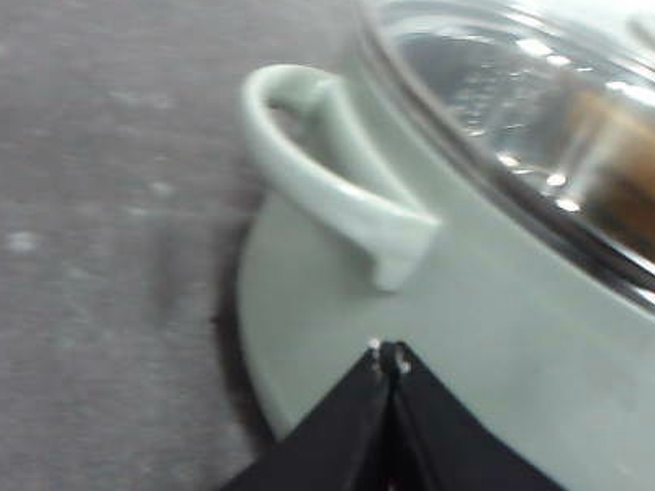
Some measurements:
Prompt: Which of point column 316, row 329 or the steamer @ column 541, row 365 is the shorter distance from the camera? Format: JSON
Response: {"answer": "steamer @ column 541, row 365"}

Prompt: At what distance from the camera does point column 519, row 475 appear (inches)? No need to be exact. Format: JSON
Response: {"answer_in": 3}

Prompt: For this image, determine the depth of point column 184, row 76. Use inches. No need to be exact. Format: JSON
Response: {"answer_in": 18}

